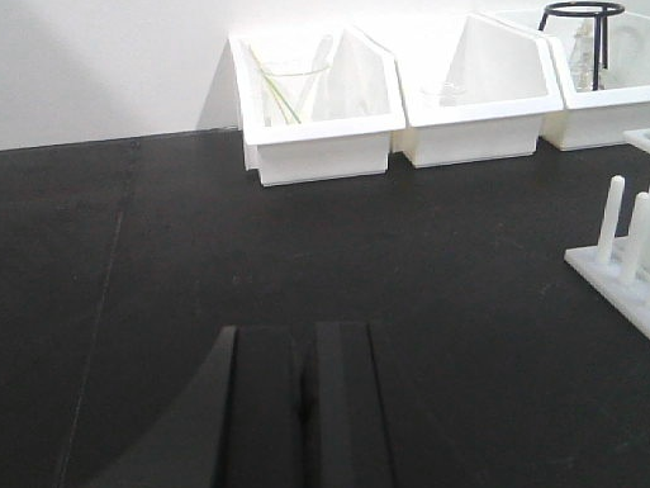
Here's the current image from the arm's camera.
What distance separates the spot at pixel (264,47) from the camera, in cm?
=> That's 75.3 cm.
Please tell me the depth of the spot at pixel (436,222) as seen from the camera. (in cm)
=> About 55.1 cm.
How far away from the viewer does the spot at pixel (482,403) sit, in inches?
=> It's 14.1 in away.
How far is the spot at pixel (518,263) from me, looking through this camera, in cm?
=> Maybe 48.6 cm.
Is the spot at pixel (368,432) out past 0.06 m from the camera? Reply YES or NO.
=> YES
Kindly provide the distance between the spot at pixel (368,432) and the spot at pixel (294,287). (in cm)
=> 38.8 cm
